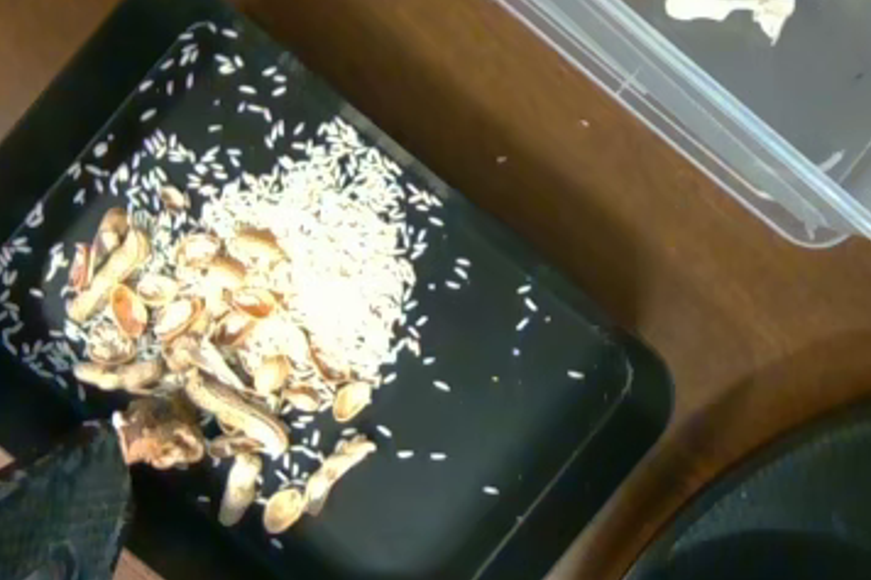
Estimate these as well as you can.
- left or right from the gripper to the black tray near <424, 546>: left
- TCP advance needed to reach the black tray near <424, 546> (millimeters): 169
